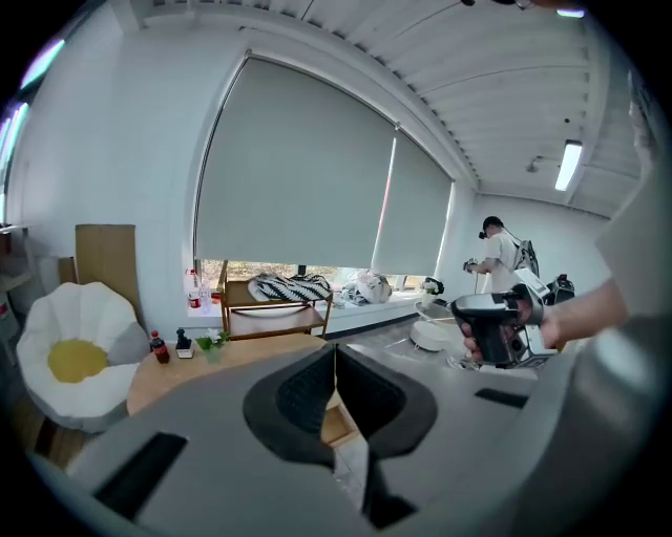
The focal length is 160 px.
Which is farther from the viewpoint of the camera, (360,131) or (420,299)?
(420,299)

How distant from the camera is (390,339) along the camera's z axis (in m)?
1.789

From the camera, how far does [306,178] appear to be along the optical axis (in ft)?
4.022

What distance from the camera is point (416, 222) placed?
2.090 meters

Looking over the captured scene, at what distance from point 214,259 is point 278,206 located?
656 millimetres

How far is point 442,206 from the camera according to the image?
2346mm

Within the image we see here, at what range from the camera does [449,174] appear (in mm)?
2242

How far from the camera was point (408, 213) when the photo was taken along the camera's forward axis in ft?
6.439

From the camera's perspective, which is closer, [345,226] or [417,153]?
[345,226]

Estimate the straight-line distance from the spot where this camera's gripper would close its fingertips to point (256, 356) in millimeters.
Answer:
806

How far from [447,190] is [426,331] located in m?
2.428

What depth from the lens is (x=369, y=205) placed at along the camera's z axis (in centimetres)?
161.1

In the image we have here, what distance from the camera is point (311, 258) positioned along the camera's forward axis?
1.457m

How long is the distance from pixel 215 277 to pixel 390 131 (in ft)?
8.156

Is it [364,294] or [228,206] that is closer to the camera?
[228,206]

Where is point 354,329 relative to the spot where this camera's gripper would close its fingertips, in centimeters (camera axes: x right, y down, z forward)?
(21.0, 67.1, 164.1)

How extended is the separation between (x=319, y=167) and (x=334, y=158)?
0.582 ft

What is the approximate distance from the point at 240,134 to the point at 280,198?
23.70 inches

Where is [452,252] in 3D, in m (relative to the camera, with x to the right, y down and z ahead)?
(2.286, -0.294, 2.703)

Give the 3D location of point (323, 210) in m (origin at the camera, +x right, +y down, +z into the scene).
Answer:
(-0.104, -0.517, 1.387)

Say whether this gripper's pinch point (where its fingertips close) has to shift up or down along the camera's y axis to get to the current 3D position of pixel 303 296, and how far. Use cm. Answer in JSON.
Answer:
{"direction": "down", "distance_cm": 11.5}

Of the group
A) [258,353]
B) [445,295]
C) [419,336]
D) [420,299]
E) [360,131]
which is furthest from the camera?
[445,295]

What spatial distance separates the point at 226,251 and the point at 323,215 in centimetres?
87.4

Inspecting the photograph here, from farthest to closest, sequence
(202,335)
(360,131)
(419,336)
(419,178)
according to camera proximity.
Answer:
(419,178) > (419,336) > (360,131) > (202,335)

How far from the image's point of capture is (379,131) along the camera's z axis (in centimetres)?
140.9

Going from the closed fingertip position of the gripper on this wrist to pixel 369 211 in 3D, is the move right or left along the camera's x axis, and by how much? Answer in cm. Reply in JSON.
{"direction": "right", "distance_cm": 35.3}

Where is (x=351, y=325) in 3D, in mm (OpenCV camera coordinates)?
(176, 653, 1700)
